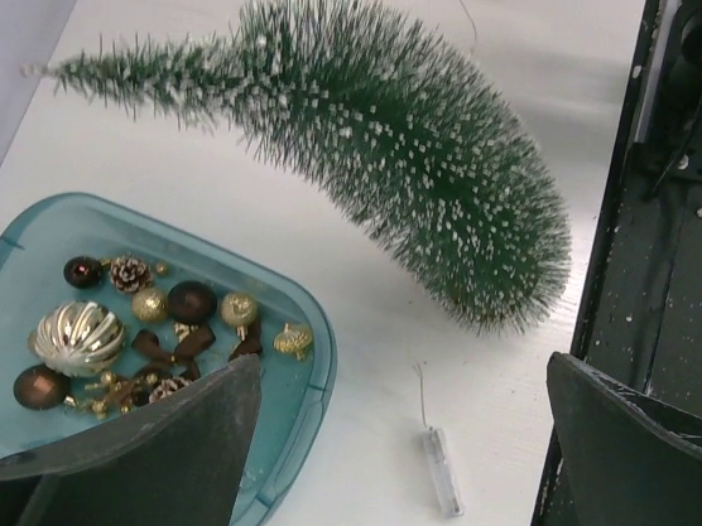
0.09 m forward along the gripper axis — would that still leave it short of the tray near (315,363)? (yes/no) yes
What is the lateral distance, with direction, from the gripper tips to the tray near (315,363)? From here, 0.076 m left.
